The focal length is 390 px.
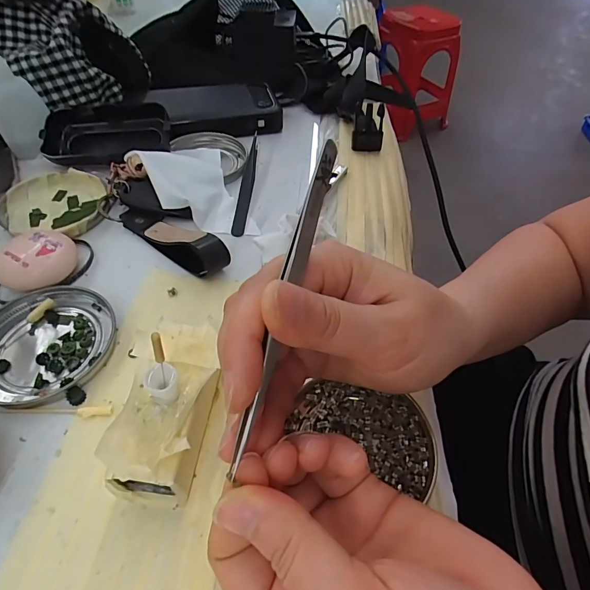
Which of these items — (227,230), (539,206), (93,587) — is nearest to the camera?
(93,587)

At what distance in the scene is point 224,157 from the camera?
37.3 cm

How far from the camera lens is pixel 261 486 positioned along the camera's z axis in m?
0.136

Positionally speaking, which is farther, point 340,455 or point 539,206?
point 539,206

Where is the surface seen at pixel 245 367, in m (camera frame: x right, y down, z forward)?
(-0.016, 0.023, 0.129)

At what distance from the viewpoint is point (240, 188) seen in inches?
13.39

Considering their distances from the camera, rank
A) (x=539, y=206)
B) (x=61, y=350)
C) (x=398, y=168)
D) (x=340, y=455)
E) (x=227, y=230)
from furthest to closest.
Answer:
(x=539, y=206) > (x=398, y=168) > (x=227, y=230) > (x=61, y=350) > (x=340, y=455)

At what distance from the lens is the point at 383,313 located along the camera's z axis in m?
0.149

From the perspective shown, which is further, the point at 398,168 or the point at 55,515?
the point at 398,168

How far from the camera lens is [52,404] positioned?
21.8 cm

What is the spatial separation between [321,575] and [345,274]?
100 millimetres

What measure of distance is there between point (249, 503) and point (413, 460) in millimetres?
103

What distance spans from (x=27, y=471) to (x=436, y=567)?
0.191 meters

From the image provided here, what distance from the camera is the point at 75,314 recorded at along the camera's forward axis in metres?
0.257

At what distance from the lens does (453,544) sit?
0.474ft

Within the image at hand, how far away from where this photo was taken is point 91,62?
0.383 meters

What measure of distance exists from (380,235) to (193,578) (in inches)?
9.54

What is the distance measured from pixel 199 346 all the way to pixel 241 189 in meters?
0.179

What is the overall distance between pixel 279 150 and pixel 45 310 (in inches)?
10.03

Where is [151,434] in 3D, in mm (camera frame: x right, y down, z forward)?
(-64, 62, 179)

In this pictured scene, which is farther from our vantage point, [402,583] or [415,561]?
[415,561]

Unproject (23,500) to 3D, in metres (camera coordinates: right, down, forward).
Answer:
(-0.128, 0.096, 0.192)

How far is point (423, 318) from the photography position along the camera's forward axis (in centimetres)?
15.6
